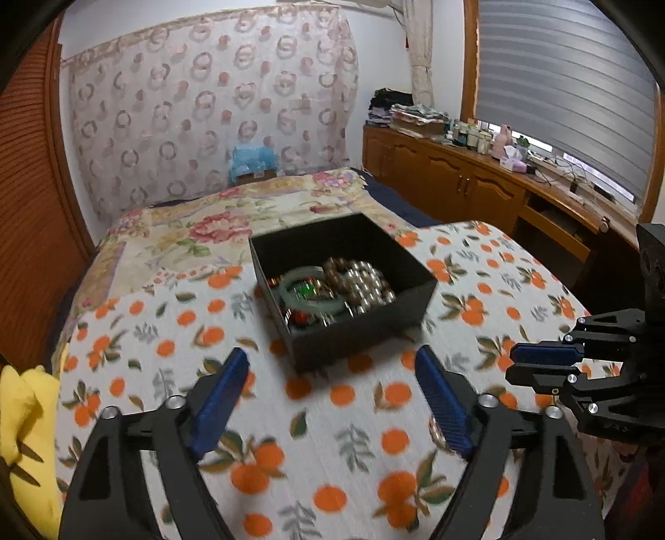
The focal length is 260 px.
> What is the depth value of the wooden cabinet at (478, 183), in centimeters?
117.4 cm
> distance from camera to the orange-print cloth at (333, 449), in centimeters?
15.0 cm
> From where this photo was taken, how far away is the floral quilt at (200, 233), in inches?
36.3 in
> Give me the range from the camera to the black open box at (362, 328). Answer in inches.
7.3 in
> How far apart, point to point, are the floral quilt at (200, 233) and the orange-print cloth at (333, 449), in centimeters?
99.0 cm
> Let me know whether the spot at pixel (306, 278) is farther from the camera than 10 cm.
yes
